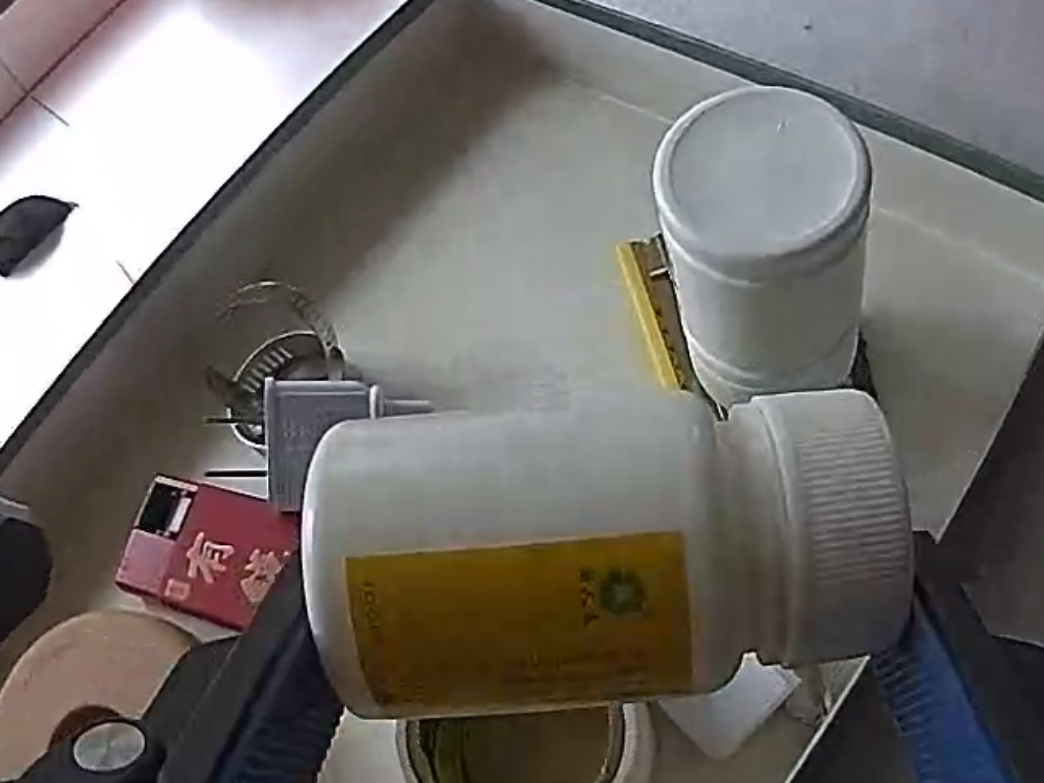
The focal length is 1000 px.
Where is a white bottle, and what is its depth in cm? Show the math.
Location: (610, 546)
Edge pixels: (591, 397), (621, 698)
Size in the image = sqrt((621 - 591)^2 + (698 - 397)^2) = 302 px
Actual size ≈ 3.1 cm
Depth = focal length * actual size / size in the image = 1000 * 3.1 / 302 = 10.3 cm
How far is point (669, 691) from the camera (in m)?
0.098
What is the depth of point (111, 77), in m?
1.259
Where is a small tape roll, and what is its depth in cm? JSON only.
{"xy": [104, 664], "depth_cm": 20.8}
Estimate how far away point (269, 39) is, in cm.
122.2
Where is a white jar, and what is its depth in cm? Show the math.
Location: (765, 171)
Edge pixels: (668, 256), (866, 225)
Size in the image = sqrt((866 - 668)^2 + (256 - 225)^2) = 200 px
Actual size ≈ 3.5 cm
Depth = focal length * actual size / size in the image = 1000 * 3.5 / 200 = 17.5 cm
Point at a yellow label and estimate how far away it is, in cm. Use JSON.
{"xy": [574, 619], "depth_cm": 9.3}
